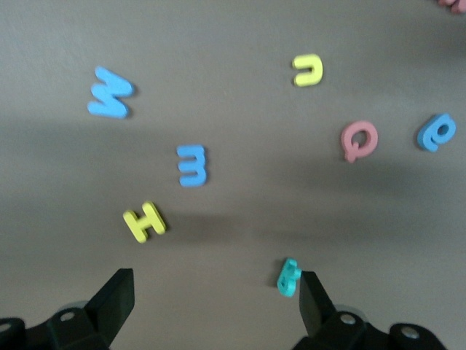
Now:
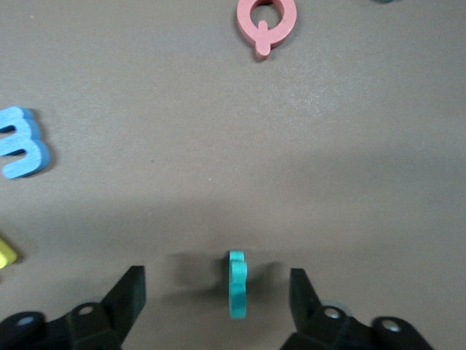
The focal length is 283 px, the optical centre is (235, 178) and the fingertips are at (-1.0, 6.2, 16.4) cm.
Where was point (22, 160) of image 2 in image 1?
[194, 178]
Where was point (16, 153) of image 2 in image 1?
[192, 173]
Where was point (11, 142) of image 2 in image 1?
[192, 166]
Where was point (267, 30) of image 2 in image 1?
[357, 149]
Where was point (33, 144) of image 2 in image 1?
[203, 170]
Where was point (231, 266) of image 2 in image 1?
[285, 266]
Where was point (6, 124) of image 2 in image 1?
[192, 154]
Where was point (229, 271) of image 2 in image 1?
[282, 268]
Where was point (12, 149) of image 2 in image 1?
[191, 171]
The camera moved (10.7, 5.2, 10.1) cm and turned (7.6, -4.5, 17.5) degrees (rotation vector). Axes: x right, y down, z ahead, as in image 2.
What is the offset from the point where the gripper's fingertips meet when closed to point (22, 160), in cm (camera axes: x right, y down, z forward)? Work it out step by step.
In image 1: (194, 178)
Lens distortion: small
Corrected for the turn = (194, 178) rotated by (-7.6, 4.5, -17.5) degrees = (223, 224)
Disparity in x = 223 - 22 = 201 px
Pixels from centre = 223 - 235 = -12 px
Depth = (focal length * move right - pixels from centre * move ahead) / disparity = (283 * 10.7 - (-12) * 10.1) / 201 = (3028.1 - (-121.2)) / 201 = 3149.3 / 201 = 15.7 cm
Right of the camera ~ -12.0 cm
Down from the camera ~ -1.0 cm
From the fingertips = (right, down, depth) - fingertips = (-12.0, -1.0, 15.7) - (-1.0, 6.2, 16.4) = (-11.0, -7.2, -0.7) cm
Is that point where the fingertips would close? no
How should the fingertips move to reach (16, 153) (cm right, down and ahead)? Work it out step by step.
In image 1: (192, 173)
Lens distortion: small
Corrected for the turn = (192, 173) rotated by (-7.6, 4.5, -17.5) degrees = (220, 220)
Disparity in x = 220 - 16 = 204 px
Pixels from centre = 220 - 235 = -15 px
Depth = (focal length * move right - pixels from centre * move ahead) / disparity = (283 * 10.7 - (-15) * 10.1) / 204 = (3028.1 - (-151.5)) / 204 = 3179.6 / 204 = 15.6 cm
Right of the camera = (x - centre x) * depth / focal length = (16 - 235) * 15.6 / 283 = -12.1 cm
Down from the camera = (y - centre y) * depth / focal length = (153 - 178) * 15.6 / 283 = -1.4 cm
From the fingertips = (right, down, depth) - fingertips = (-12.1, -1.4, 15.6) - (-1.0, 6.2, 16.4) = (-11.1, -7.6, -0.8) cm
Is that point where the fingertips would close? no
